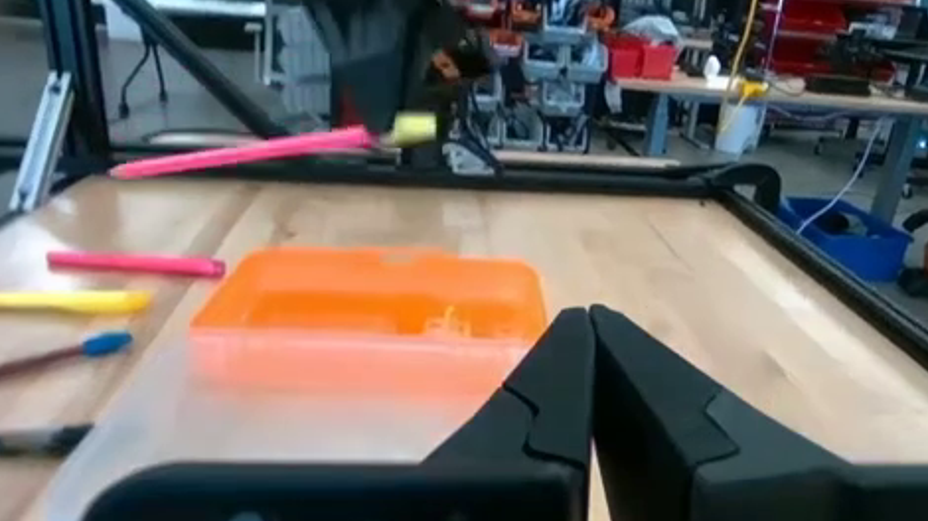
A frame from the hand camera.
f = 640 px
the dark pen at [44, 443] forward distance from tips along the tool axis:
15.8 cm
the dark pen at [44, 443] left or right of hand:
left
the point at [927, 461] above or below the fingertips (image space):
below
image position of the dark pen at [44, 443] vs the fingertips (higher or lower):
lower
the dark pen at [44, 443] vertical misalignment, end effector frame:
down 15.8 cm
